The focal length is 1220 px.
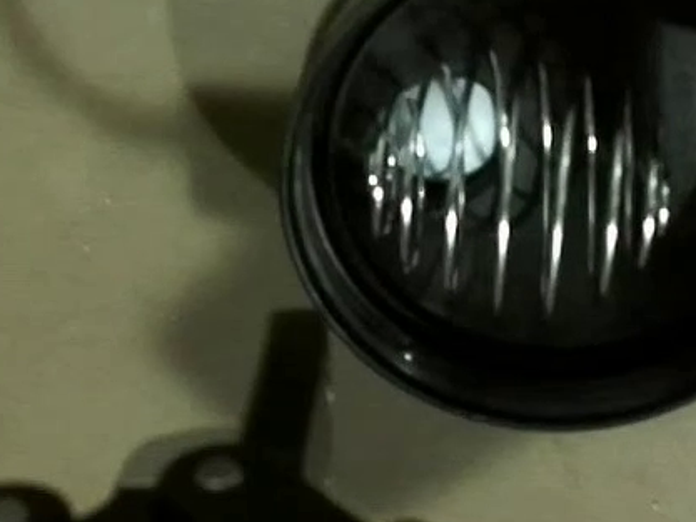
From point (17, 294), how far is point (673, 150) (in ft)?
0.529

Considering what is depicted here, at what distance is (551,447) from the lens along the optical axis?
11.62 inches

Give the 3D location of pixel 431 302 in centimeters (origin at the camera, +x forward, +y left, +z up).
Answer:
(23.0, -1.6, -0.8)

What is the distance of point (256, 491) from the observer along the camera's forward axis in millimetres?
114

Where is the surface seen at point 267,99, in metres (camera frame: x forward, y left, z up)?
(0.260, 0.017, 0.034)

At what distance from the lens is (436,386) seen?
0.231 meters

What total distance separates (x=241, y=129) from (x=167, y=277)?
0.044m

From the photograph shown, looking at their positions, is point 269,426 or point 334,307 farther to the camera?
point 334,307

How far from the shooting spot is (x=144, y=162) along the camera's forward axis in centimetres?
27.4

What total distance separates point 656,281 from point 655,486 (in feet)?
0.299

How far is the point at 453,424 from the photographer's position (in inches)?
11.68

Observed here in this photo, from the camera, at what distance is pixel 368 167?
8.85 inches

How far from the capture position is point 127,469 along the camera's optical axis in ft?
1.045

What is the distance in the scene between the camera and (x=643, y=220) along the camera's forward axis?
0.221 m

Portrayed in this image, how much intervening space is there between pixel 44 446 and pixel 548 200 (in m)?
0.159

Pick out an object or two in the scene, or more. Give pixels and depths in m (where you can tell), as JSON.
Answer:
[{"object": "upturned black lid", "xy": [563, 392], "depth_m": 0.231}, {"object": "wire whisk ball", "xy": [516, 199]}]

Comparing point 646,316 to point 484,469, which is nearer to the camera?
point 646,316
